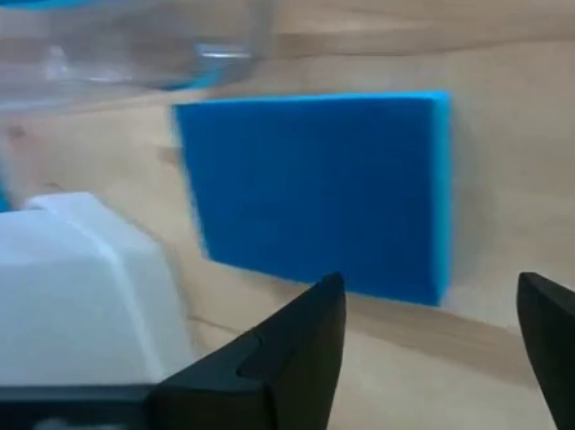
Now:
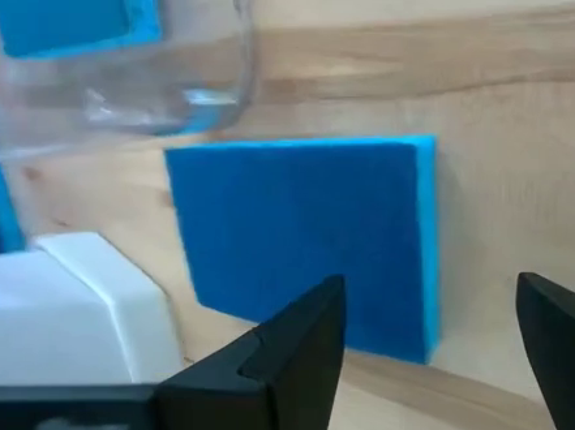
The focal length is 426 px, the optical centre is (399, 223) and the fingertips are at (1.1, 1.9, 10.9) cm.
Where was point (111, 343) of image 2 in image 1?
[117, 299]
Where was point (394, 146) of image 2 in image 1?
[409, 103]
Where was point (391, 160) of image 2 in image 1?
[406, 117]
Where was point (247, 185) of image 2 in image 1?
[263, 139]
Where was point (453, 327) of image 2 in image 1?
[463, 275]
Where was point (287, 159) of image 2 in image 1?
[302, 115]
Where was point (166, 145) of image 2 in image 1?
[170, 101]
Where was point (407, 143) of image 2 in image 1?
[423, 100]
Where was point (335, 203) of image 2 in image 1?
[353, 156]
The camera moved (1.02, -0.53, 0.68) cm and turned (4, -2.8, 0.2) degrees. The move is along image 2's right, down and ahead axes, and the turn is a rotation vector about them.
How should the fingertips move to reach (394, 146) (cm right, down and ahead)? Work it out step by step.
Same point in image 1: (409, 103)
Lens distortion: small
Corrected for the turn = (409, 103) rotated by (-4, 2.8, -0.2) degrees = (429, 134)
Disparity in x = 429 - 394 = 35 px
Pixels from centre = 429 - 399 = 30 px
Depth = (focal length · move right - pixels from centre · move ahead) / disparity = (426 · 1.02 - 30 · 0.68) / 35 = (434.52 - 20.4) / 35 = 414.12 / 35 = 11.8 cm
Right of the camera = (x - centre x) · depth / focal length = (394 - 399) · 11.8 / 426 = -0.1 cm
Down from the camera = (y - centre y) · depth / focal length = (146 - 223) · 11.8 / 426 = -2.1 cm
Offset = (right, down, depth) - fingertips = (-0.1, -2.1, 11.8) - (1.1, 1.9, 10.9) = (-1.2, -4.0, 0.9) cm
Between the fingers? no
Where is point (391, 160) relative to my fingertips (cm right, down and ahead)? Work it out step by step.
Same point in image 1: (406, 117)
Lens distortion: small
Corrected for the turn = (406, 117) rotated by (-4, 2.8, -0.2) degrees = (426, 148)
Disparity in x = 426 - 391 = 35 px
Pixels from centre = 426 - 399 = 27 px
Depth = (focal length · move right - pixels from centre · move ahead) / disparity = (426 · 1.02 - 27 · 0.68) / 35 = (434.52 - 18.36) / 35 = 416.16 / 35 = 11.9 cm
Right of the camera = (x - centre x) · depth / focal length = (391 - 399) · 11.9 / 426 = -0.2 cm
Down from the camera = (y - centre y) · depth / focal length = (160 - 223) · 11.9 / 426 = -1.8 cm
Offset = (right, down, depth) - fingertips = (-0.2, -1.8, 11.9) - (1.1, 1.9, 10.9) = (-1.3, -3.7, 1.0) cm
Between the fingers? no
